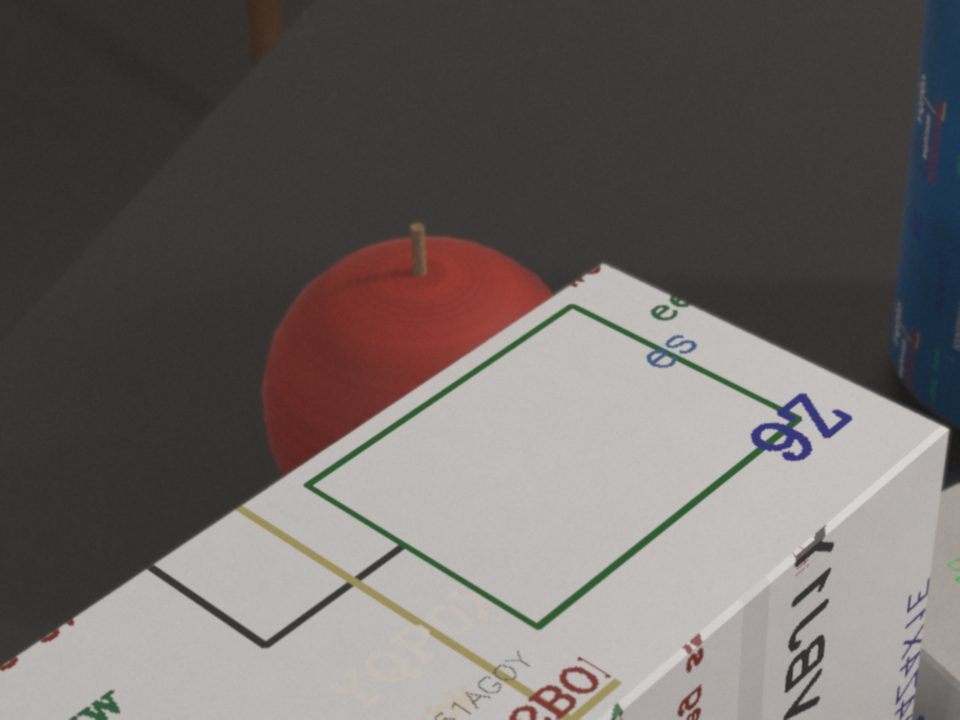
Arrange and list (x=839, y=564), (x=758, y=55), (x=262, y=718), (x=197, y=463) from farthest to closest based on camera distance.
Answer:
(x=758, y=55), (x=197, y=463), (x=839, y=564), (x=262, y=718)

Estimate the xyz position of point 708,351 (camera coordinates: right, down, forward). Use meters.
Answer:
(0.033, -0.001, 0.314)

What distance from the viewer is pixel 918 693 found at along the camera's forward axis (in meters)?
0.35

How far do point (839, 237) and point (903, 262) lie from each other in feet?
0.20

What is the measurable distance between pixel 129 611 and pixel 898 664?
0.383 feet

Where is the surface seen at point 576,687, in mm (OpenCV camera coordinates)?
(12, 39, 261)

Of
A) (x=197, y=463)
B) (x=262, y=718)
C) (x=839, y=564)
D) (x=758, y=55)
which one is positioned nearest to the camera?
(x=262, y=718)

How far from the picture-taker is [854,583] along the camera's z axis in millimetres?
296

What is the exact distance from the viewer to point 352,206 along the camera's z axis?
52.7 centimetres

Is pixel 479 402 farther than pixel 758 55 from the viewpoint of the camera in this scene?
No

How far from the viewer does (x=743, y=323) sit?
0.48 meters

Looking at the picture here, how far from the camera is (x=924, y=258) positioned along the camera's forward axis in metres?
0.44

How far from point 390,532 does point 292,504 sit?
15 millimetres

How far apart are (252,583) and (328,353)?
0.397 ft

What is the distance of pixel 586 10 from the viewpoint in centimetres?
60.4

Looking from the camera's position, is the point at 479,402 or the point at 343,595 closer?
the point at 343,595

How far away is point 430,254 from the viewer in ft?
1.33

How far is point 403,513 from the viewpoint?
287mm

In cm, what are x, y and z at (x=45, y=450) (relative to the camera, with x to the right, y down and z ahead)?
(-9.1, 1.9, 45.6)

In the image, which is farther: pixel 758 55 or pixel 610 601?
pixel 758 55

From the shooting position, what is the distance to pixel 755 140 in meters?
0.55

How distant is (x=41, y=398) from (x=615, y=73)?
18.8 cm

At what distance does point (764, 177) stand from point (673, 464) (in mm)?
250
